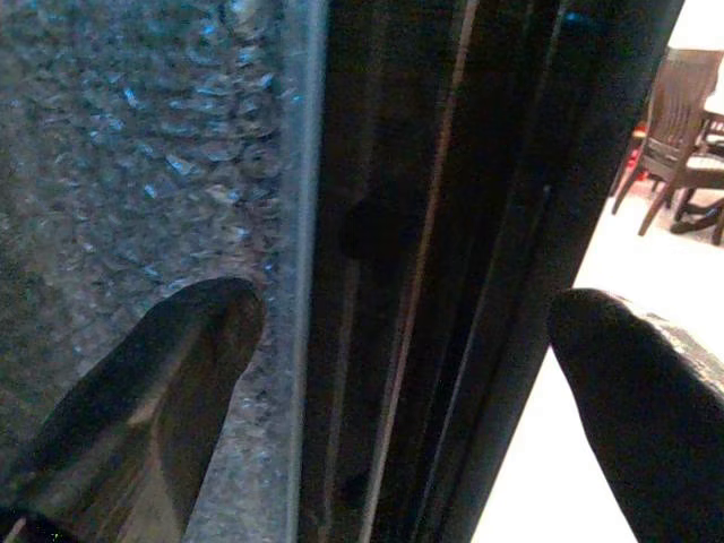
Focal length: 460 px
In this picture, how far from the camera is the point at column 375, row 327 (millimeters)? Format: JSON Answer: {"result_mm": 134}
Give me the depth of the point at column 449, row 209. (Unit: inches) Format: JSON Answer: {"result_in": 4.6}
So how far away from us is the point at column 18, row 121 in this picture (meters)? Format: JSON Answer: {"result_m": 0.113}
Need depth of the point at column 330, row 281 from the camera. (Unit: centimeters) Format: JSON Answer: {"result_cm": 12.7}
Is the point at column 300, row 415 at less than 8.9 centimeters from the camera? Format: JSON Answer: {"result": false}
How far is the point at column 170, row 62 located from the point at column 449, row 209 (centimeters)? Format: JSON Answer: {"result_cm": 7.1}
